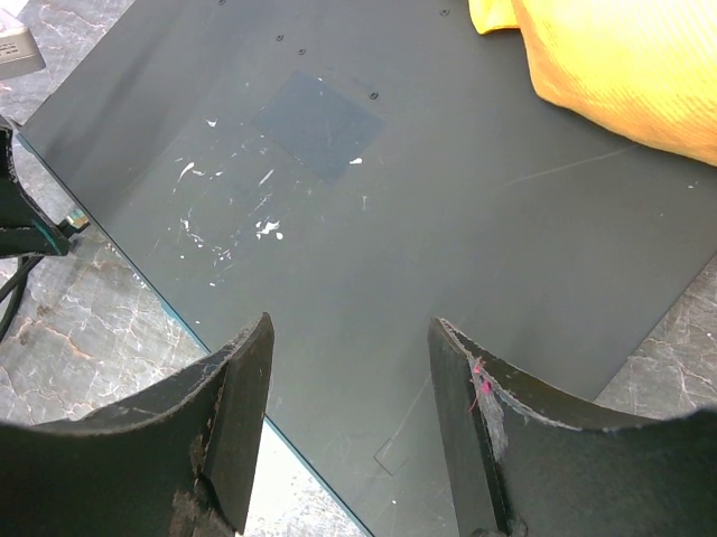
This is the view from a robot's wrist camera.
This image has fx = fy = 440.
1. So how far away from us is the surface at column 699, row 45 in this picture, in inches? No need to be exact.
6in
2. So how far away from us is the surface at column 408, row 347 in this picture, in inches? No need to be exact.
9in
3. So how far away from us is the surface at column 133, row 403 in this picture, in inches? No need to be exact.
3in
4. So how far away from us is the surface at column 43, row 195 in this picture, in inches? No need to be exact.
15in
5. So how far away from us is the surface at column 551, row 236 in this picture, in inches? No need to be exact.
9in
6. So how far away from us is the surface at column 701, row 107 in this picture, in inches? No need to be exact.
7in
